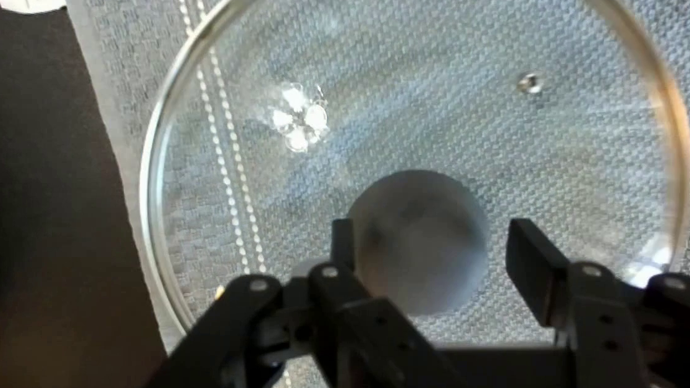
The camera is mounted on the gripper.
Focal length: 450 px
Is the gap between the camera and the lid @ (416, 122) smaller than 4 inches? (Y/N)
N

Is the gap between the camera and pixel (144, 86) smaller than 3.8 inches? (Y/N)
N

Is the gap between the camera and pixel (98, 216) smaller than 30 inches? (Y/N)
Y

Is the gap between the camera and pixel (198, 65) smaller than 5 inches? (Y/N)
N

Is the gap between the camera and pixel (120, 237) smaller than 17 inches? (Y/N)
Y

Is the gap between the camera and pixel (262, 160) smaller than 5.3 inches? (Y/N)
N

